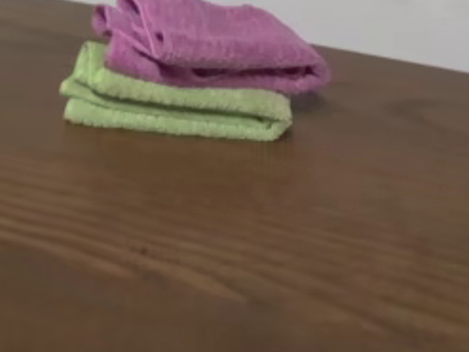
The cloth near (x=116, y=101) is the target. Which way does the purple towel near (x=188, y=42) have to move in the image to reach it, right or left?
1. right 2. left
2

If the robot picked up the purple towel near (x=188, y=42) and carried it over to the cloth near (x=116, y=101), would it move up or down in the image?
1. down 2. up
1

